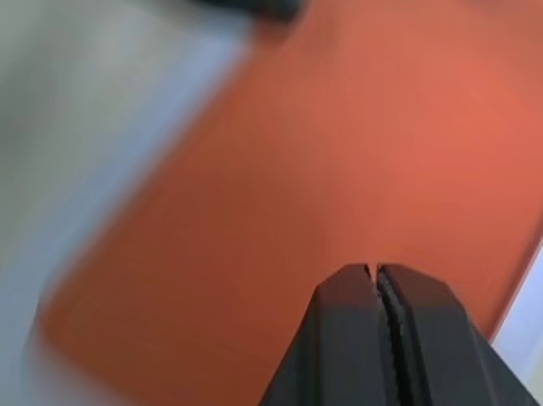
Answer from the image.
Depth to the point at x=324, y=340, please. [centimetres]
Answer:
The point at x=324, y=340 sits about 7.1 cm away.
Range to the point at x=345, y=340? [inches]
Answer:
The point at x=345, y=340 sits about 2.8 in away.
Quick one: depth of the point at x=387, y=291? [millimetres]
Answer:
81 mm, roughly.
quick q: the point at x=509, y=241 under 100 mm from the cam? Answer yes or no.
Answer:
No
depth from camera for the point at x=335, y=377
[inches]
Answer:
Roughly 2.6 in.
